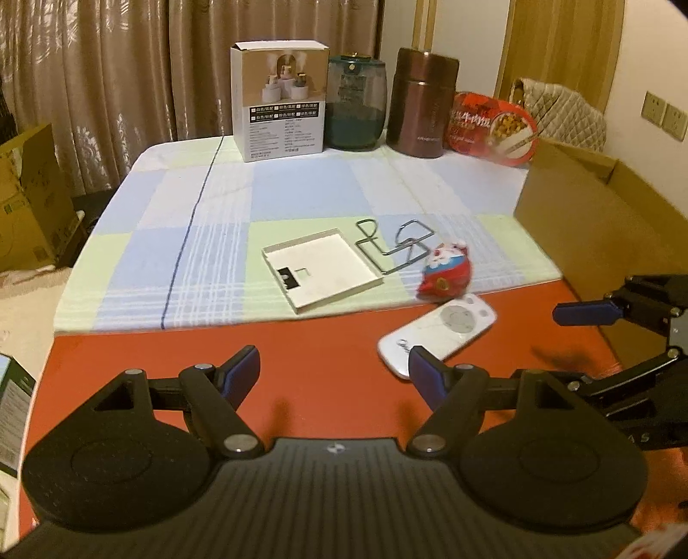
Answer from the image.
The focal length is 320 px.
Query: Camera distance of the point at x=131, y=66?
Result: About 36.8 inches from the camera.
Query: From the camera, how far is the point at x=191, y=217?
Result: Roughly 14.1 inches from the viewpoint.
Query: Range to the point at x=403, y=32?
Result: Around 35.2 inches.
